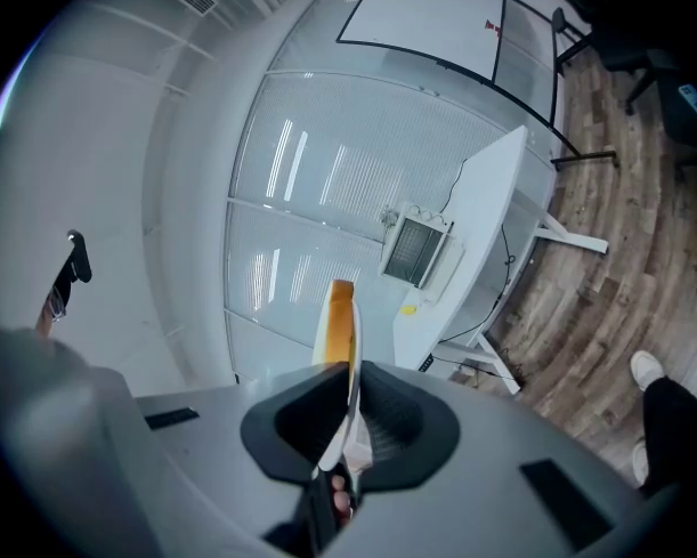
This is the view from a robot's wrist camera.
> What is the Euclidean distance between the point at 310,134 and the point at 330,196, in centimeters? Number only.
48.6
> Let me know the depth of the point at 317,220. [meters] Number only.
1.189
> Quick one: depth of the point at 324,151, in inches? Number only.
39.7
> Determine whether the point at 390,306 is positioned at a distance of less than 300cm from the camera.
yes
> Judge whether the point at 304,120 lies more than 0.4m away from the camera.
yes
